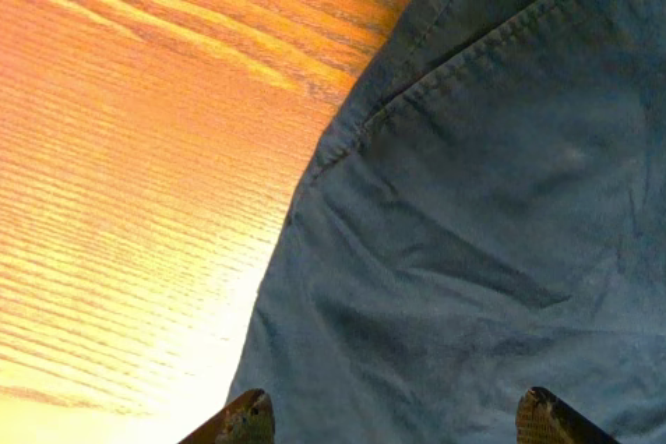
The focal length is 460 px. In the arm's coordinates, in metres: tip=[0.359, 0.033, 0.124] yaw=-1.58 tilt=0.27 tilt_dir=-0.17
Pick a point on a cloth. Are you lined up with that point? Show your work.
Cloth: at (534, 239)
Where the gripper would land: (383, 268)
Gap right in the image ~ 0.075 m
Gap up in the image ~ 0.015 m
Image right, in the arm's axes = (cos(yaw), sin(yaw)) = (cos(-1.58), sin(-1.58)) = (-0.009, -1.000)
Image up, in the arm's axes = (-sin(yaw), cos(yaw)) = (1.000, -0.009)
Move = gap right * image right + gap up * image up = 0.075 * (-0.009, -1.000) + 0.015 * (1.000, -0.009) = (0.014, -0.075) m
Target = tip + move = (0.359, 0.033) + (0.014, -0.075) = (0.373, -0.042) m
Length of the move = sqrt(0.014**2 + (-0.075)**2) = 0.076 m
Lined up (within 0.02 m)? 0.076 >= 0.02, so no
